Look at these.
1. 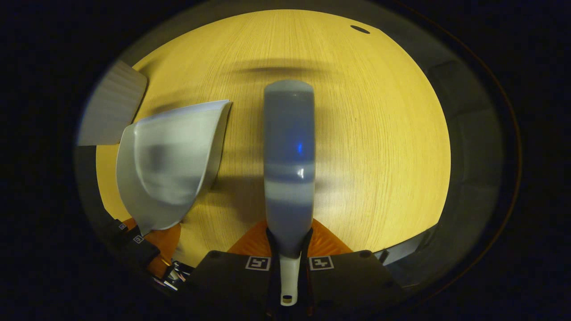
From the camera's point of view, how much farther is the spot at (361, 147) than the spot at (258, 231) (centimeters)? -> 3.6 centimetres
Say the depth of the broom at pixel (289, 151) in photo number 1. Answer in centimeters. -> 8.7 centimetres
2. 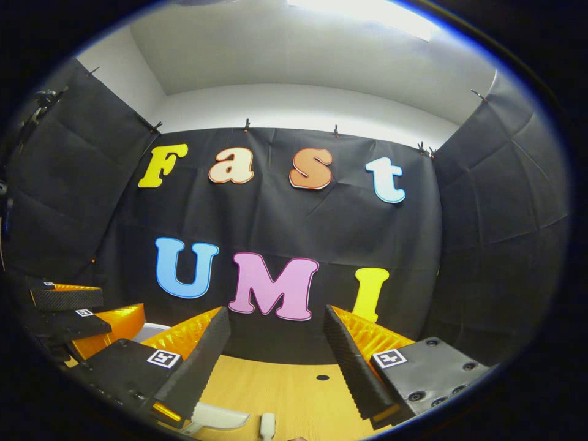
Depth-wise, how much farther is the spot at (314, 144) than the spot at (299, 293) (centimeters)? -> 10.7 centimetres
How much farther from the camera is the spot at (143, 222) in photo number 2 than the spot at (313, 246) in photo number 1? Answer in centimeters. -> 45.0 centimetres
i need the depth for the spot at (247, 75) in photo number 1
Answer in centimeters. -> 13.4 centimetres
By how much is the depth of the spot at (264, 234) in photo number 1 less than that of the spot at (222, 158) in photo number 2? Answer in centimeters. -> 49.1 centimetres
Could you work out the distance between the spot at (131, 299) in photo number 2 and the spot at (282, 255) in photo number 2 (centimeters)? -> 69.2 centimetres
